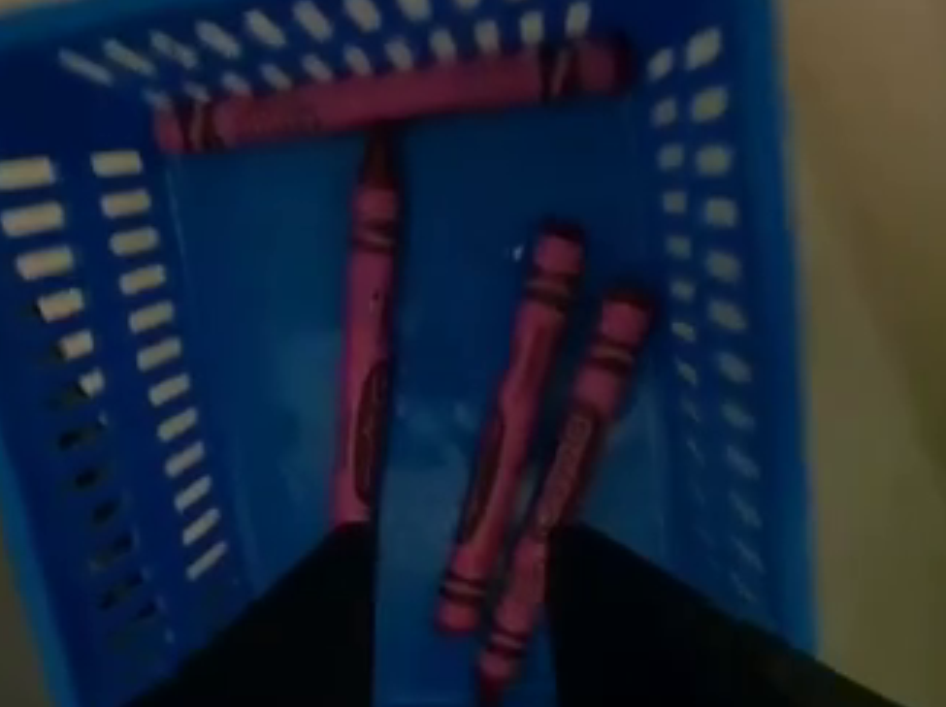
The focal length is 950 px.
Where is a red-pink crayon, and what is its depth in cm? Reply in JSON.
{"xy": [554, 274], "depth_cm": 16.5}
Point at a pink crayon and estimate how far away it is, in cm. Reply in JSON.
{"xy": [624, 318], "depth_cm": 16.2}
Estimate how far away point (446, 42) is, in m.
0.143
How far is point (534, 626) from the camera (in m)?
0.186
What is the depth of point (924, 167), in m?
0.150
